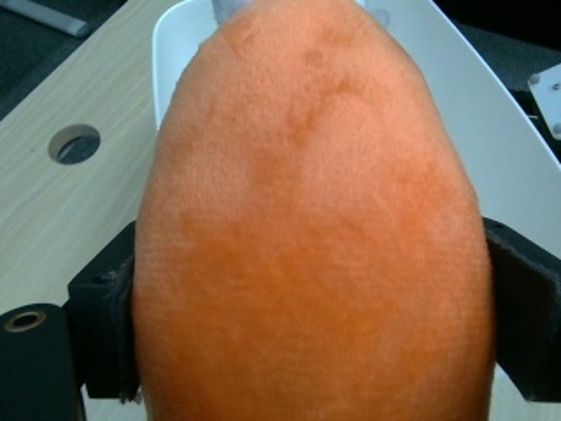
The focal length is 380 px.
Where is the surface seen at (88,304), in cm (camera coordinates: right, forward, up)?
(-3.3, 6.6, -1.6)

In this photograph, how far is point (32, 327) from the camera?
2.44 inches

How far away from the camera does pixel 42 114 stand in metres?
0.38

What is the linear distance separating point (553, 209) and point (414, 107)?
0.17 metres

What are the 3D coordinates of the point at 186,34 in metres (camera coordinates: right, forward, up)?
(-0.062, 0.251, 0.117)

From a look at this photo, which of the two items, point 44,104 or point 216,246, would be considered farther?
point 44,104

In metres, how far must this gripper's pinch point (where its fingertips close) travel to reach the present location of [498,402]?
0.26

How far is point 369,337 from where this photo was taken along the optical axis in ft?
0.20

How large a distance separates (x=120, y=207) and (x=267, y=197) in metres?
0.31

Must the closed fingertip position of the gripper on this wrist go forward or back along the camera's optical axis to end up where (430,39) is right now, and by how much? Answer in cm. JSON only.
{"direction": "forward", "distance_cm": 13.7}

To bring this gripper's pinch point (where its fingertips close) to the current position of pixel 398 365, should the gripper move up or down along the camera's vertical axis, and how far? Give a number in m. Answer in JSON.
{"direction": "down", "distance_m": 0.017}

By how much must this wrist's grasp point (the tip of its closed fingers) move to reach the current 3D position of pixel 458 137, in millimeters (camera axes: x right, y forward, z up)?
(107, 135, 55)

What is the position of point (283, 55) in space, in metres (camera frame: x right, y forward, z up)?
(0.000, 0.068, 0.028)

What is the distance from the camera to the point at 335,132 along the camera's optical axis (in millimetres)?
65

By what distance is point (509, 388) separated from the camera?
0.28 metres

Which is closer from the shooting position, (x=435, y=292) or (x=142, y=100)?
(x=435, y=292)

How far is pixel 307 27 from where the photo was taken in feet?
0.23

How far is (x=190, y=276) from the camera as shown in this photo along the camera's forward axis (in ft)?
0.21

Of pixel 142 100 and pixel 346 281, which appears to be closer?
pixel 346 281

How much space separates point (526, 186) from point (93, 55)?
1.409 ft

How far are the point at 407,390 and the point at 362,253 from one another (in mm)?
23

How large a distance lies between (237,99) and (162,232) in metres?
0.03

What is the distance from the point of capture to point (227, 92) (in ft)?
0.22

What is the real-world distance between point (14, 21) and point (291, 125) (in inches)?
69.70

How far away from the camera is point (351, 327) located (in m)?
0.06
